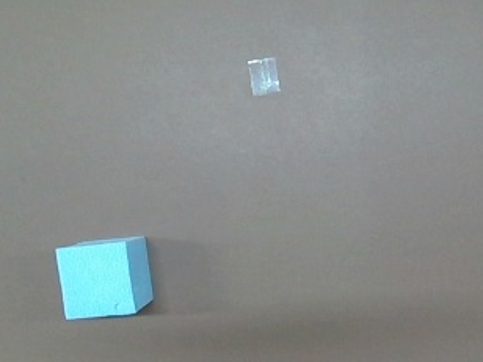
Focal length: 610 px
Suppose a robot drags the blue cube at <105, 276> a little to the left. Relative to the image, is that toward the centre or away from the centre?
Answer:
away from the centre
If your gaze crosses the photo side to side and lands on the blue cube at <105, 276> later than the small pale scrap at <264, 74>, which edge is it heading toward, right or left?
Answer:
left
